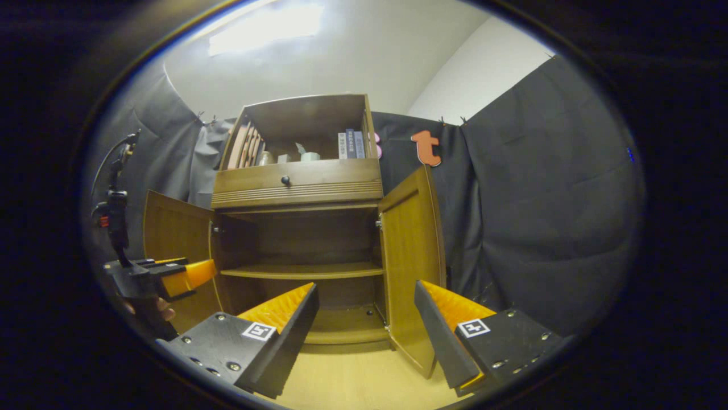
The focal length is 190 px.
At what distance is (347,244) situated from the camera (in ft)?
2.771

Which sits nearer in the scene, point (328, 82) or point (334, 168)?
point (334, 168)

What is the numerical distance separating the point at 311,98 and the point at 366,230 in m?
0.761

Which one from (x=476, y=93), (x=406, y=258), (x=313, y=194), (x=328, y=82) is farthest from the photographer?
(x=328, y=82)

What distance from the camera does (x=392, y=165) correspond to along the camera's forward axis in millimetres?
1023

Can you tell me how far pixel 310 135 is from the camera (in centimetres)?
91.9

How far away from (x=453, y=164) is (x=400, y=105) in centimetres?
185.2

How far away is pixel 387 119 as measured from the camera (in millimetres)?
1108

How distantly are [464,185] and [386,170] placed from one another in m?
0.513

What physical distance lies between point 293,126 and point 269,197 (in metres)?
0.581

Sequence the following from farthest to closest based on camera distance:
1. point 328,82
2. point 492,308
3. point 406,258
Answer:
point 328,82, point 492,308, point 406,258

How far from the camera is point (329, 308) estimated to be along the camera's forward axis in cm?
77.0

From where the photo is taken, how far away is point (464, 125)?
113.7 centimetres

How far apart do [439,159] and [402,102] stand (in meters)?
1.790

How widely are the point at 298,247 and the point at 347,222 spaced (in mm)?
274

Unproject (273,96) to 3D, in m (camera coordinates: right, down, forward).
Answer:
(-1.172, -1.643, 1.683)

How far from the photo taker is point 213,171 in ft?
2.358

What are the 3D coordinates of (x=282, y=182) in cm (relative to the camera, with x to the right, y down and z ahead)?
(-23.9, -8.8, 48.1)

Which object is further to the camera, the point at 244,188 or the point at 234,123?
the point at 234,123

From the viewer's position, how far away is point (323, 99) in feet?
2.227

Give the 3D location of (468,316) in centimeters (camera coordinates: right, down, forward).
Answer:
(6.7, 7.8, 8.3)

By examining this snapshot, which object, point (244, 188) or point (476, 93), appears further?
point (476, 93)

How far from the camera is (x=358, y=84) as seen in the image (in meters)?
1.786
